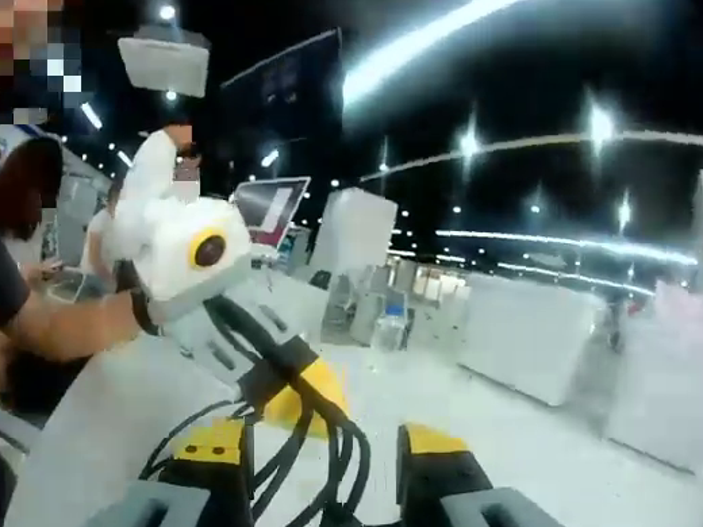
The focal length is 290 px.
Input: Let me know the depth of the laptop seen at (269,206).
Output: 32.3 in.
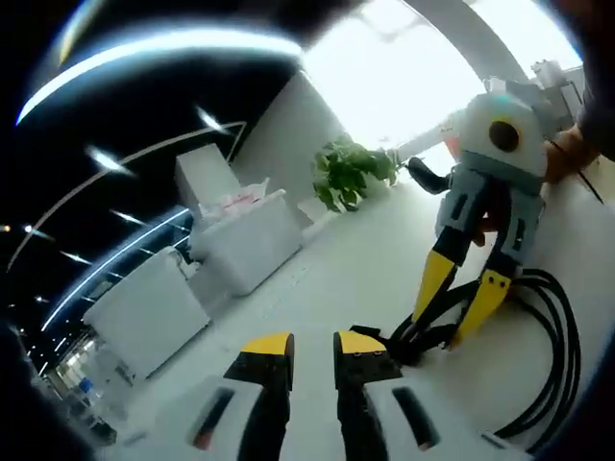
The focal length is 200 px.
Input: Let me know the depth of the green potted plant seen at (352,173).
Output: 31.5 in.
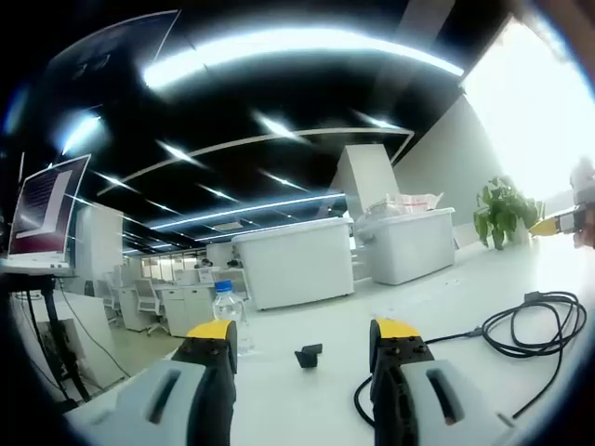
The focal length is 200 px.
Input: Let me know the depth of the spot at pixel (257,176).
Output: 150.0 in.
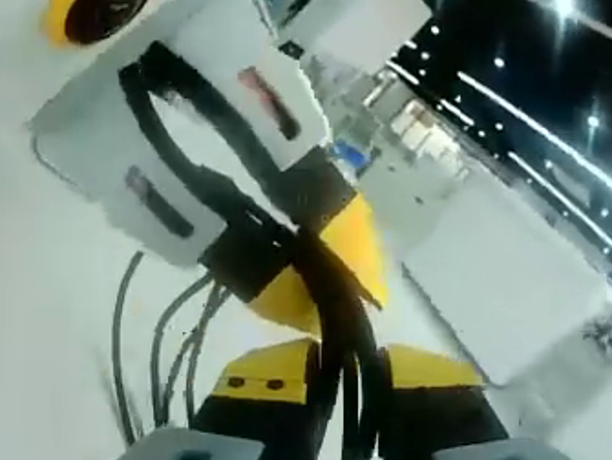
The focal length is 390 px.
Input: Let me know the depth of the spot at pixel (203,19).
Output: 4.1 in.
